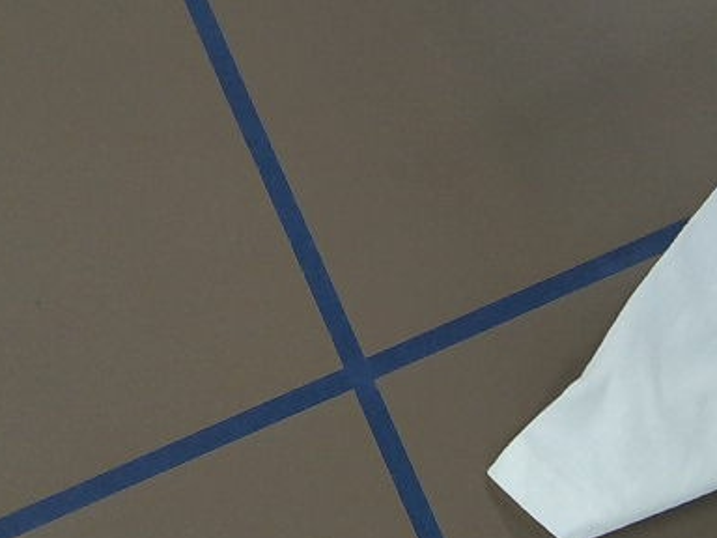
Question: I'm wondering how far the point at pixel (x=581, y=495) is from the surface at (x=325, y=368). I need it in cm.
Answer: 12.0 cm.

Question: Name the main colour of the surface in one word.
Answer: Brown

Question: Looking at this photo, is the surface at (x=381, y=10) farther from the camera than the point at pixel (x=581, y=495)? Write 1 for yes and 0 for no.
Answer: 1

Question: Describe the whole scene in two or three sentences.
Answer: A plain brown surface is crossed by two dark blue stripes that intersect below the middle of the view. A piece of white fabric comes in from the right edge and covers the end of one stripe. The rest of the surface is empty.

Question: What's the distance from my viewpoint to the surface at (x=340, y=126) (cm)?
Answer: 39.5 cm.

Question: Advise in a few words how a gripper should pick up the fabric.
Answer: Pinch an edge gently, then lift slowly.

